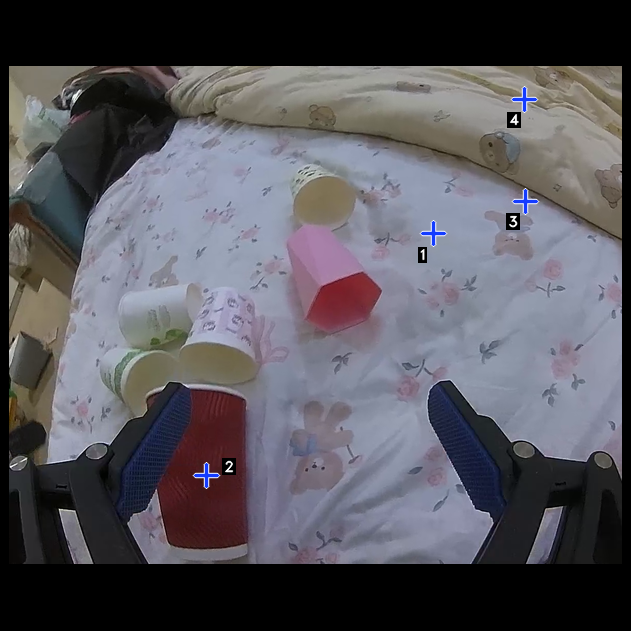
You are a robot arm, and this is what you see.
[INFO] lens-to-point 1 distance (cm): 29.6
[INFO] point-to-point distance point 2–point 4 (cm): 58.6
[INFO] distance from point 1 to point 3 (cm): 11.9
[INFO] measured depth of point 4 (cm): 30.8
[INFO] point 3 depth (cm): 27.3
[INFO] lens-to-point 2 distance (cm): 19.2
